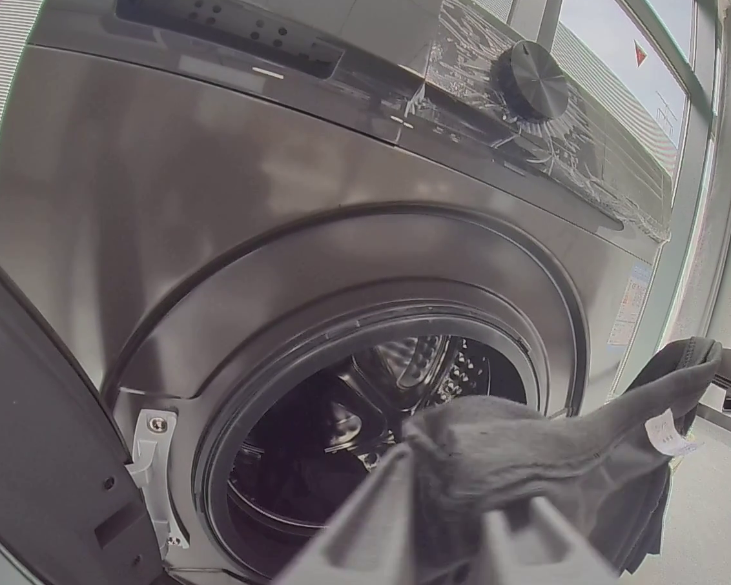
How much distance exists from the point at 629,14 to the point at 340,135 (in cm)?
183.1

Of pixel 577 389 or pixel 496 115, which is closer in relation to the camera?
pixel 496 115

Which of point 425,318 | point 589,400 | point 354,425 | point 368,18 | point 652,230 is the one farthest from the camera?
point 354,425

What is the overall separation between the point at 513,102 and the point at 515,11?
104.3 cm

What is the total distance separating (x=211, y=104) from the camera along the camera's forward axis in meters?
0.144

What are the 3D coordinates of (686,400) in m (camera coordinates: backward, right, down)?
(-0.085, 0.114, 0.043)

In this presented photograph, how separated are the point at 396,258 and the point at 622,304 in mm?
287

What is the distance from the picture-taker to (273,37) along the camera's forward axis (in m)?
0.139

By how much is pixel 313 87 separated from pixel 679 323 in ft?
7.372

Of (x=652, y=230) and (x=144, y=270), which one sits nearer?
(x=144, y=270)

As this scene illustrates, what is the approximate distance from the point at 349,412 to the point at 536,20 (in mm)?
1139

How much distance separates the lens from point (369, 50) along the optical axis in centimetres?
14.8

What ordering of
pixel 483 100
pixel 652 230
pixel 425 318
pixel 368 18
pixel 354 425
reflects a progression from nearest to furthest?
pixel 368 18
pixel 483 100
pixel 425 318
pixel 652 230
pixel 354 425

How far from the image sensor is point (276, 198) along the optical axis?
169 mm

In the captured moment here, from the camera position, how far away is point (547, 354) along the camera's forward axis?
29.4cm

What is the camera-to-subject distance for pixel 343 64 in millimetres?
152

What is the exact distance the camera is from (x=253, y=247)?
175 millimetres

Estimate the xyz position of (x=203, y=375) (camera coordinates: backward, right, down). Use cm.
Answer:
(-19.2, -9.6, 4.9)

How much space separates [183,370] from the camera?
18.7 cm

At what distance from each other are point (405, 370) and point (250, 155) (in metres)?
0.523

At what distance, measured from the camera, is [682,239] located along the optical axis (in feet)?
4.465

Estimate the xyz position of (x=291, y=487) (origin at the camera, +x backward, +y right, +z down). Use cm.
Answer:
(-43.3, -10.9, 26.6)

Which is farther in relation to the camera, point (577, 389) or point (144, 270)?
point (577, 389)
